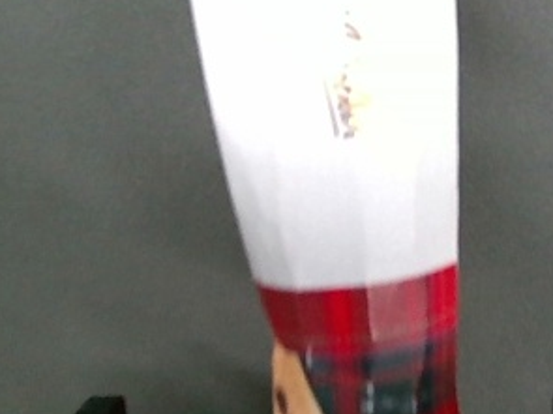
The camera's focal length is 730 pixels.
the spot at (514,188) z-depth (meters):
0.19
more distant of the spot at (537,231) / the box at (327,79):
spot at (537,231)
the spot at (105,257) camera range (meters):
0.21
depth at the spot at (244,289) (meters):
0.21
